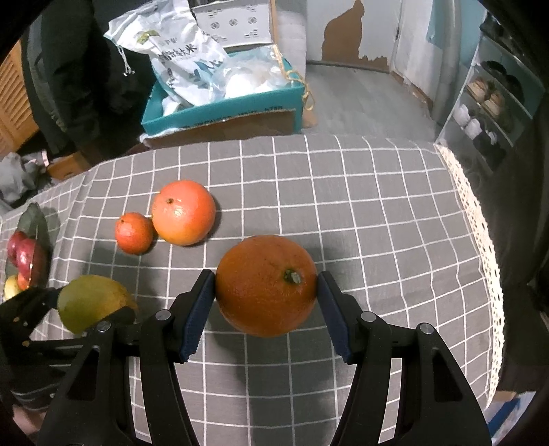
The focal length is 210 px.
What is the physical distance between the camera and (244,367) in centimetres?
15.9

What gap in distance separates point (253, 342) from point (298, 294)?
4.25 inches

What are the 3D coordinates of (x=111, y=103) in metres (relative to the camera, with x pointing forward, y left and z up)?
(0.436, 0.464, 0.356)

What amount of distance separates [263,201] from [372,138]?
16.8cm

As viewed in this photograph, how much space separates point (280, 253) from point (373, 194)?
173 mm

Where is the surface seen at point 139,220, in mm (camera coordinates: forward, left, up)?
(195, 134, 2)

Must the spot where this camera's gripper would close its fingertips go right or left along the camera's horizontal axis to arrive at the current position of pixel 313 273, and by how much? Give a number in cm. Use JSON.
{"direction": "right", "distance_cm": 2.5}

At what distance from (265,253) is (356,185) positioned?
6.77 inches

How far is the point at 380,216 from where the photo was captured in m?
0.214

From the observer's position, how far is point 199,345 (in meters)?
0.171

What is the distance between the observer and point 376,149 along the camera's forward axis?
0.754 ft

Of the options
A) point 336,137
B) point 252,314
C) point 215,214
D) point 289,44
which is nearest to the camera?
point 252,314

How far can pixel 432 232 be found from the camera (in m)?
0.192

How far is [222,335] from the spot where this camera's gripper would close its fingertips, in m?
0.094

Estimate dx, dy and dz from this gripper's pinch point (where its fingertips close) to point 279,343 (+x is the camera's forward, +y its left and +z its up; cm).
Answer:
(4.1, -1.1, -7.4)

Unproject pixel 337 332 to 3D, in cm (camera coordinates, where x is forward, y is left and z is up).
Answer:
(7.3, -2.9, -4.4)

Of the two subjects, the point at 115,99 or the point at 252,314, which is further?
the point at 115,99

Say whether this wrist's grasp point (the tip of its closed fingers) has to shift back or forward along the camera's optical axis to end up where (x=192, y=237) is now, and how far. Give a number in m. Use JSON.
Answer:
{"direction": "forward", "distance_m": 0.061}

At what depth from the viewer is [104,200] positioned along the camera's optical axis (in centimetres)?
23.8

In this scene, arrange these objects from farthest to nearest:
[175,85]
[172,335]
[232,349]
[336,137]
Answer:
1. [175,85]
2. [336,137]
3. [232,349]
4. [172,335]

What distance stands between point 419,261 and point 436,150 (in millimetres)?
175

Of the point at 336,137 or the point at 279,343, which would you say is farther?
the point at 336,137

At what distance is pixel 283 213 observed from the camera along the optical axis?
8.91 inches

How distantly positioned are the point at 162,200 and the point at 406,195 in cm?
27.2

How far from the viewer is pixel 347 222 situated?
0.217 m

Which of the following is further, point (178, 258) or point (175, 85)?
point (175, 85)

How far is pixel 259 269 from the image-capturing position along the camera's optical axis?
10.1cm
